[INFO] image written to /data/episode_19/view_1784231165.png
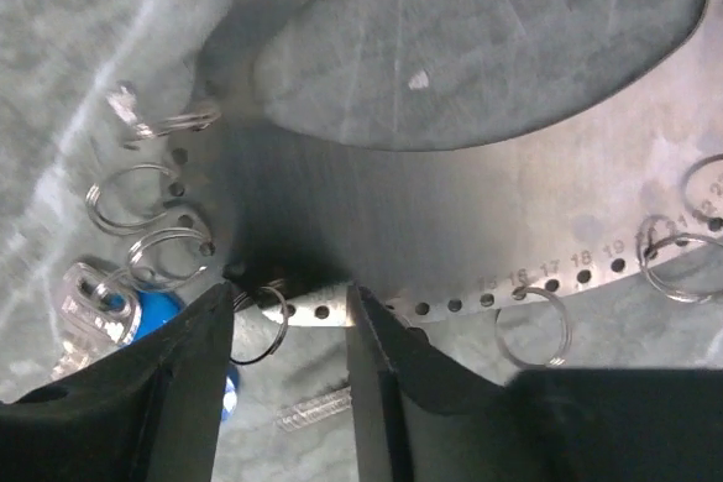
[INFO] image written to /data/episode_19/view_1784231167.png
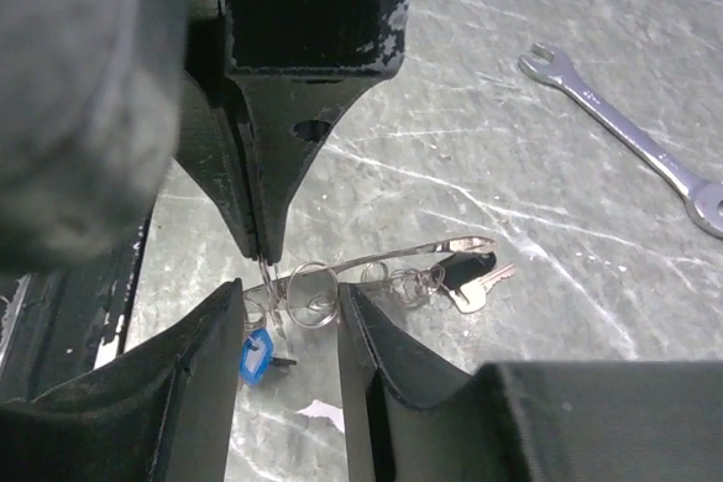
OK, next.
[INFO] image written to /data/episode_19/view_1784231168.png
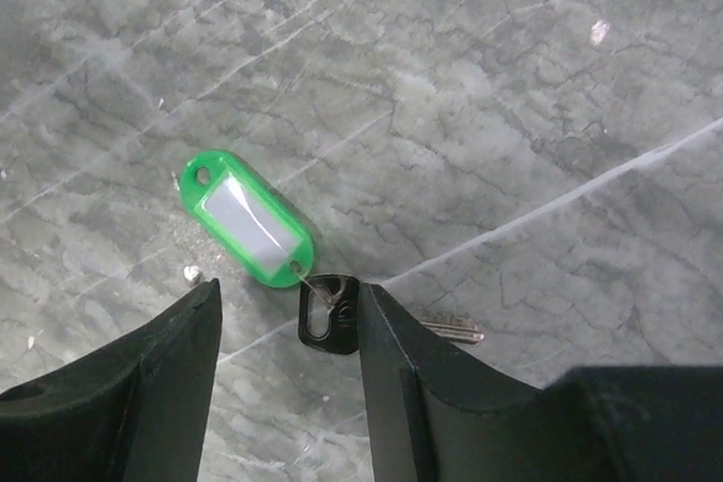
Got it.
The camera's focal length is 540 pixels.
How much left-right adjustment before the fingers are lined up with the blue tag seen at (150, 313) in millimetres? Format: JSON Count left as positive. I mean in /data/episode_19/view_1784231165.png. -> {"left_mm": 41}
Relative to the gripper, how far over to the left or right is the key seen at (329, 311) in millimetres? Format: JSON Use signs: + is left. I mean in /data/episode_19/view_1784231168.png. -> {"left_mm": -11}
